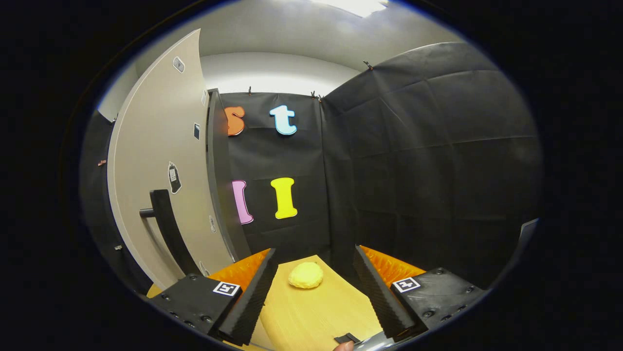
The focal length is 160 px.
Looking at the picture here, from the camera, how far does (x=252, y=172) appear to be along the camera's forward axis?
2.897 ft

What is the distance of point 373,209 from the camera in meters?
0.75

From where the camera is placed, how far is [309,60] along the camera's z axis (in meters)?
1.28

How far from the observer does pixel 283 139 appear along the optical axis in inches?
38.33

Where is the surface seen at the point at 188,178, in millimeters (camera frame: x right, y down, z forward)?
(-210, -1, 207)

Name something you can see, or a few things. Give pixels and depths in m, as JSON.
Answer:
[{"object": "black cloth wall", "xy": [428, 161], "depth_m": 0.476}]

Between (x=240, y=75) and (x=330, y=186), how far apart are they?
1.28 m

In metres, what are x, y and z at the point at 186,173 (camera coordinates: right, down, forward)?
(-0.210, -0.011, 0.200)

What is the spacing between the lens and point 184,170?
195 millimetres

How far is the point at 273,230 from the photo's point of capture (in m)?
0.93

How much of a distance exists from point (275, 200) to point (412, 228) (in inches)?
30.26

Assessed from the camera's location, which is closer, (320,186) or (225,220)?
(225,220)

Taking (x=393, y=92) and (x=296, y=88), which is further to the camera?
(x=296, y=88)

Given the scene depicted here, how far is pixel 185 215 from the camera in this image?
0.554ft

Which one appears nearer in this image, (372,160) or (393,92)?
(393,92)

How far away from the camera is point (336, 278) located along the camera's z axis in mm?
583

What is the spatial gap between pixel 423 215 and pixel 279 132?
949 millimetres

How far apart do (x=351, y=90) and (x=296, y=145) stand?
1.757 ft
